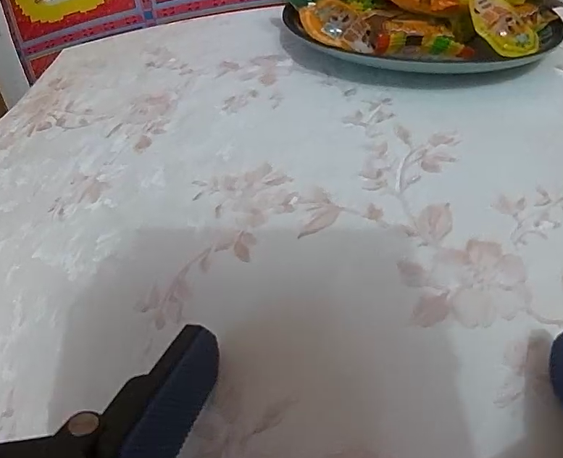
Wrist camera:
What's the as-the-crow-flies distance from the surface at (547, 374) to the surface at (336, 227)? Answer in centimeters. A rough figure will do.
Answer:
8 cm
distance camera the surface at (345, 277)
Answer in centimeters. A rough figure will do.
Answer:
14 cm
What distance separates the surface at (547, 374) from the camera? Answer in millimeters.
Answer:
100 mm
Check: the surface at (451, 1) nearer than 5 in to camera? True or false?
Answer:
false
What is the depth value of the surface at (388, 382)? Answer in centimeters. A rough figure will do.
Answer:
11 cm
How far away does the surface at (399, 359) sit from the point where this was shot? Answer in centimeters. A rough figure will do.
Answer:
11 cm
